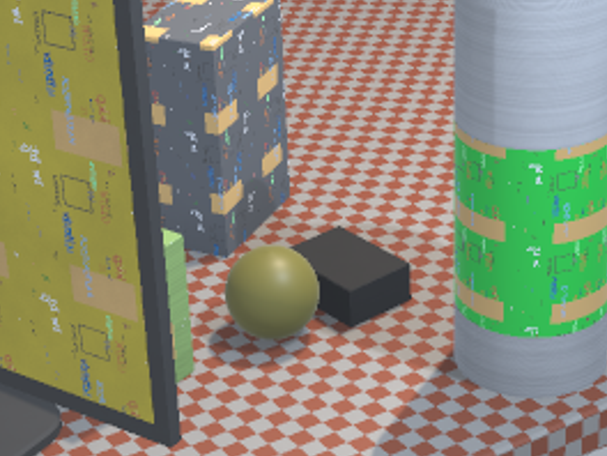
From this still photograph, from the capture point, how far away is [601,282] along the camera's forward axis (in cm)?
105.6

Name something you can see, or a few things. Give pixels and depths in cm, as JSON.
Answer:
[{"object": "box", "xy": [355, 275], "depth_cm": 114.9}, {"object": "ball", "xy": [272, 293], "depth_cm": 110.3}, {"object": "bottle", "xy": [536, 130], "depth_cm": 99.4}]

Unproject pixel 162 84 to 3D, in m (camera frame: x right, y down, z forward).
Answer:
(-0.089, -0.090, 1.187)

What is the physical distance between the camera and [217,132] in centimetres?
118.5

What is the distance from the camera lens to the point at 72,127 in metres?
0.833

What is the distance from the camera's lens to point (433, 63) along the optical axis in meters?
1.484

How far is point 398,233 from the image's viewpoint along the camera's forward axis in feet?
4.092

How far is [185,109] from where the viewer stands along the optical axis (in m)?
1.188

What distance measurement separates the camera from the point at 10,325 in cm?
92.0

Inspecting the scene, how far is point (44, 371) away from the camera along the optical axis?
36.21 inches

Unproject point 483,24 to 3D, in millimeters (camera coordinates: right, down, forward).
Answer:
(92, -104, 979)
